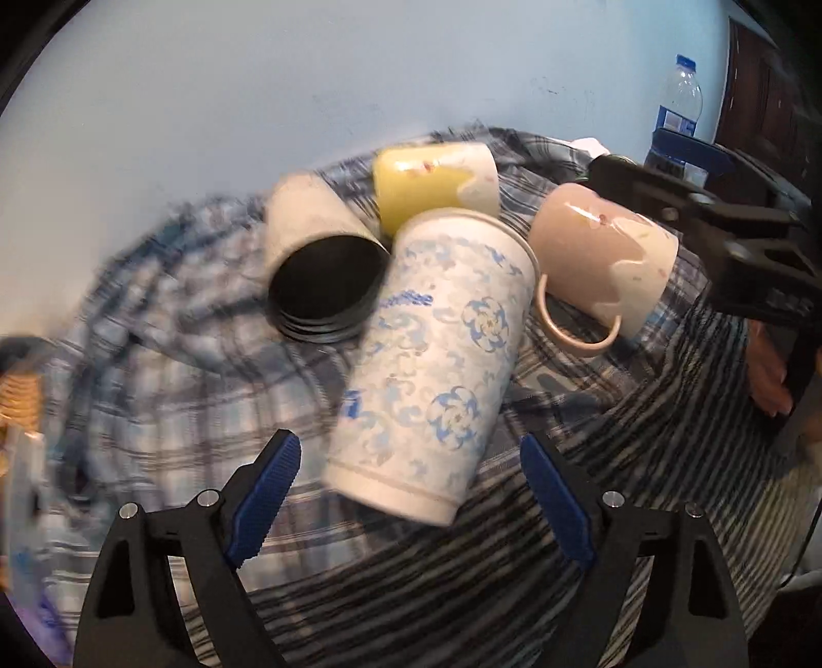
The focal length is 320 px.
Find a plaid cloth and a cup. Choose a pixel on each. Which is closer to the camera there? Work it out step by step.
Plaid cloth: at (169, 381), depth: about 21.0 cm
Cup: at (443, 332), depth: about 12.2 cm
Compare the depths: 12.2 < 21.0
Answer: cup
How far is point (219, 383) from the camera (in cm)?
20.5
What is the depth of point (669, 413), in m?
0.133
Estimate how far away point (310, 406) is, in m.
0.190
